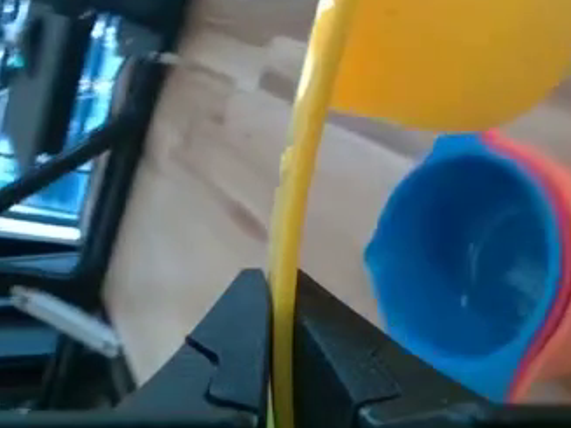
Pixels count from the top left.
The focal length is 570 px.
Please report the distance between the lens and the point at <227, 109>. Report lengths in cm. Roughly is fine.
Roughly 49 centimeters from the viewpoint.

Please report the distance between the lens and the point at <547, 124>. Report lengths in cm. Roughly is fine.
25 centimeters, roughly.

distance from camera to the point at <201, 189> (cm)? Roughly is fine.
About 51 centimeters.

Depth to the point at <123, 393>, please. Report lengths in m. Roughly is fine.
Depth: 0.59 meters.

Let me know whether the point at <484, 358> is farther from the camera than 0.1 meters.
Yes

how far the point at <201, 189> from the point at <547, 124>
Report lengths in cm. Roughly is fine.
It comes to 32 centimeters.

